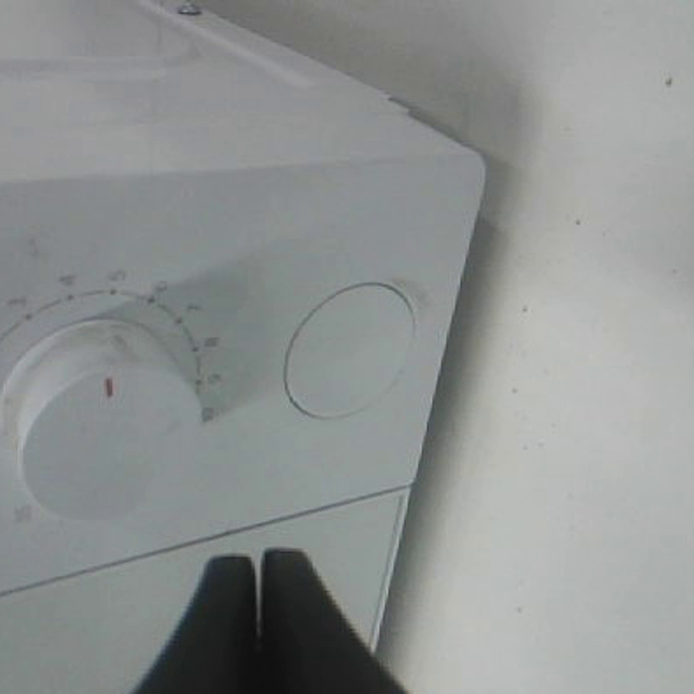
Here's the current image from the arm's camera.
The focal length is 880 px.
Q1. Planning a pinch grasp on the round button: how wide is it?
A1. 3.5 cm

